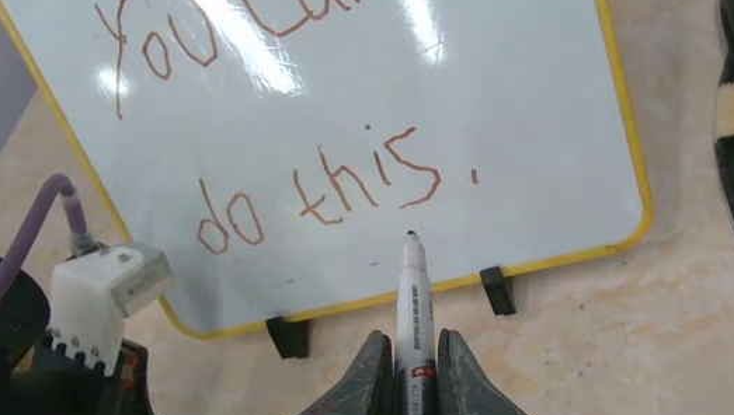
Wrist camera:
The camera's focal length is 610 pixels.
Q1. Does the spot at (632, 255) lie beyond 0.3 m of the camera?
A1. yes

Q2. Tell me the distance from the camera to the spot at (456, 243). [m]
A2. 0.372 m

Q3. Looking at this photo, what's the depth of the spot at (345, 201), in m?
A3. 0.387 m

